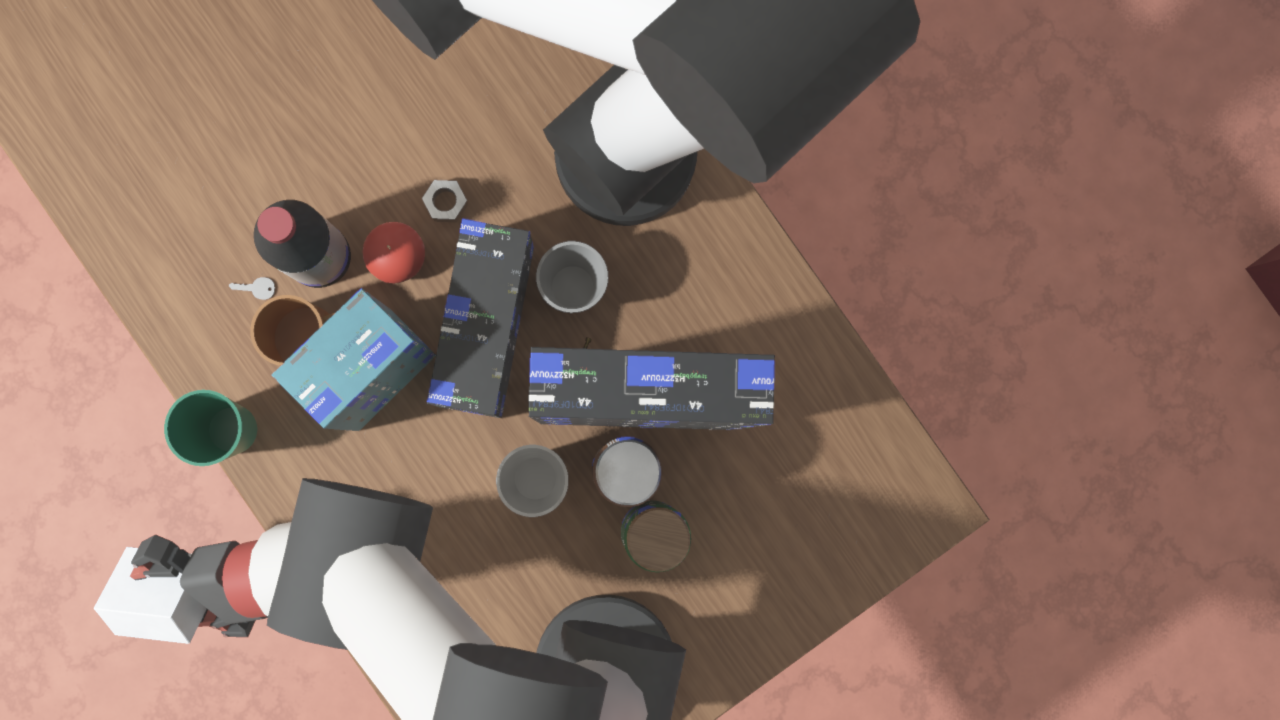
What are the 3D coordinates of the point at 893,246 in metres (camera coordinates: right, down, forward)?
(0.424, -0.190, 2.117)

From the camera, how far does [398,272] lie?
4.054 ft

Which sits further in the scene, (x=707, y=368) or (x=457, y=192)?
(x=457, y=192)

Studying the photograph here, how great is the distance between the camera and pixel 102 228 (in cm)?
127.2

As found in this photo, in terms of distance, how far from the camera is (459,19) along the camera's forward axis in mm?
823

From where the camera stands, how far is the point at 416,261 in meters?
1.241

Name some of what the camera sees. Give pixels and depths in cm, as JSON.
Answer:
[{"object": "box", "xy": [651, 388], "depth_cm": 99.3}]

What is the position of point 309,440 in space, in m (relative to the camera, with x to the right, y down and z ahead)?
(-0.331, 0.081, 1.266)

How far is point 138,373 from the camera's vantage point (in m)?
2.045

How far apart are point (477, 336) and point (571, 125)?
21.3cm

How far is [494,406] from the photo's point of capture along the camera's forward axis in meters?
1.175

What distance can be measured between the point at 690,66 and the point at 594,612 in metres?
0.700

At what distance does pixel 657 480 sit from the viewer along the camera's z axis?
3.710 ft

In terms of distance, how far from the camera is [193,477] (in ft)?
6.686

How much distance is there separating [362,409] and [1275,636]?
1655 millimetres

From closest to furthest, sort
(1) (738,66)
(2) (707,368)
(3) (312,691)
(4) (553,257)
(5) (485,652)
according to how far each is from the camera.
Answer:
(1) (738,66) → (5) (485,652) → (2) (707,368) → (4) (553,257) → (3) (312,691)

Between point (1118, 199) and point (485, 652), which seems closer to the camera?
point (485, 652)

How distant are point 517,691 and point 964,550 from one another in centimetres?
144.3
